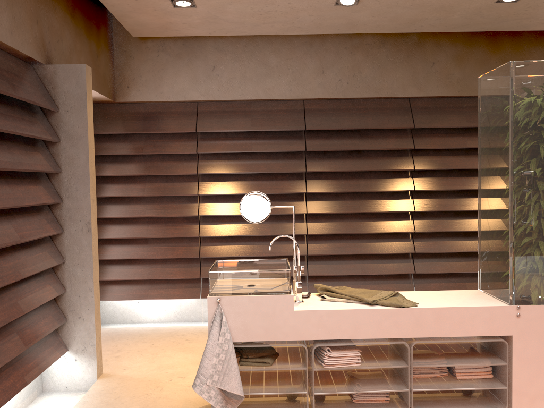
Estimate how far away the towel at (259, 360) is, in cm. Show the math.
Edge pixels: (239, 362), (276, 358)
Real span ≈ 20.0 cm
Span in the image = √((276 − 239)² + (362 − 358)²) = 37 px
Focal length ≈ 470 px
Depth = focal length × real span / span in the image = 470 × 20.0 / 37 = 254.1 cm
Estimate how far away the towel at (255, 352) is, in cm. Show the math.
Edge pixels: (236, 353), (276, 351)
Real span ≈ 21.4 cm
Span in the image = √((276 − 236)² + (353 − 351)²) = 40 px
Depth = focal length × real span / span in the image = 470 × 21.4 / 40 = 251.4 cm
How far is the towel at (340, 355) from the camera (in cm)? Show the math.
Edge pixels: (315, 357), (361, 356)
Real span ≈ 23.8 cm
Span in the image = √((361 − 315)² + (357 − 356)²) = 46 px
Depth = focal length × real span / span in the image = 470 × 23.8 / 46 = 243.2 cm
